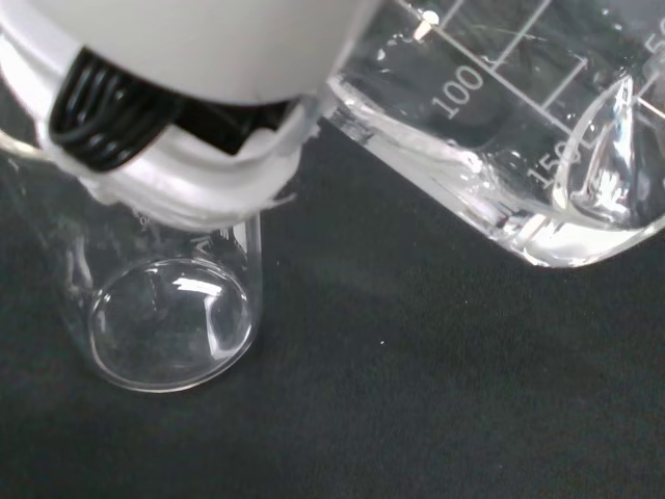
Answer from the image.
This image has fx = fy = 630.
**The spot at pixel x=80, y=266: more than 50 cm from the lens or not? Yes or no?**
no

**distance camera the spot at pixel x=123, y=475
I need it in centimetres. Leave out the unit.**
19.1

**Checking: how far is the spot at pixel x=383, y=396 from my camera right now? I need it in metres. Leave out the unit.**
0.217

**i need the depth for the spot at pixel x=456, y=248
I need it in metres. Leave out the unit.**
0.268

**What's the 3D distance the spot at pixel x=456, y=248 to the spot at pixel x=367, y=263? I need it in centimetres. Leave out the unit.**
4.0

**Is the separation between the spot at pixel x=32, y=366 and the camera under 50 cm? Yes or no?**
yes

